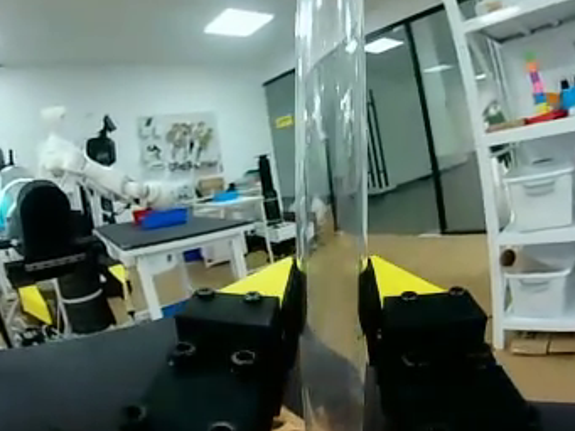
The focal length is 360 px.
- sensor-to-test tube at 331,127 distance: 0.09m.
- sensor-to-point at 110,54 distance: 3.85m.
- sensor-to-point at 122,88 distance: 4.07m.
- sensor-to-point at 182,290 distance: 3.15m.
